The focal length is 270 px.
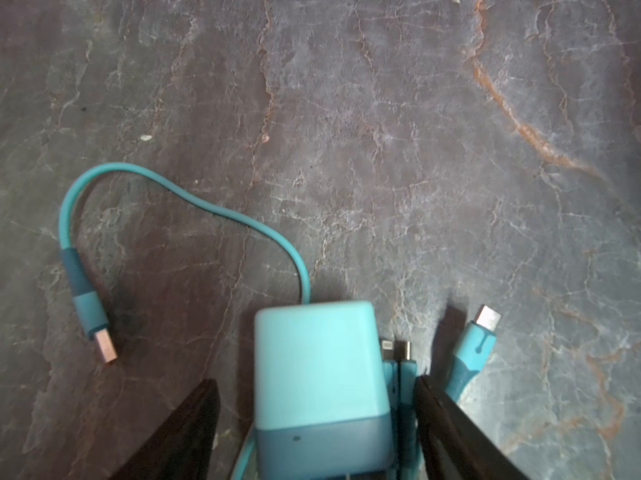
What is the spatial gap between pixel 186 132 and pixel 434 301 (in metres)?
0.15

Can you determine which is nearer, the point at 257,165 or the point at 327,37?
the point at 257,165

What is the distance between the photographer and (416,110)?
0.14 m

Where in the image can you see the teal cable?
[183,195]

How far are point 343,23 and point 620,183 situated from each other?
16.3 centimetres

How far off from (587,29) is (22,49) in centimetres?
33.7

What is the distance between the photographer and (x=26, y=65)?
0.16 m

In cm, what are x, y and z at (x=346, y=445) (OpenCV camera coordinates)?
(0.8, 5.7, 8.0)

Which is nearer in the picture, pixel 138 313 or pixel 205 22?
pixel 138 313

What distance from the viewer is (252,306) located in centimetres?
11.7

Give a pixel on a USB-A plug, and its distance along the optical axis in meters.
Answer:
[104, 346], 0.110 meters

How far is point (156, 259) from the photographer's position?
0.12 meters

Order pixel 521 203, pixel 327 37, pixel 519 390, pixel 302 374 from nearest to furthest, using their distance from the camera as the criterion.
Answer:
pixel 302 374, pixel 519 390, pixel 521 203, pixel 327 37

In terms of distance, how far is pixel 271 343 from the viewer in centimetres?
8.7

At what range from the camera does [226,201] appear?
0.13 m

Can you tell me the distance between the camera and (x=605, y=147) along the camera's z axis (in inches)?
5.26

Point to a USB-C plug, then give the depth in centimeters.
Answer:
(486, 317), 10.5 centimeters

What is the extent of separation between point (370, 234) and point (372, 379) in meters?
0.06

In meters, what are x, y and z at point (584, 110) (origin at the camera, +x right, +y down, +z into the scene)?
(0.134, -0.062, 0.140)

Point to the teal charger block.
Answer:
(316,349)

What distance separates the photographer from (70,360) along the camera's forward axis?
112mm
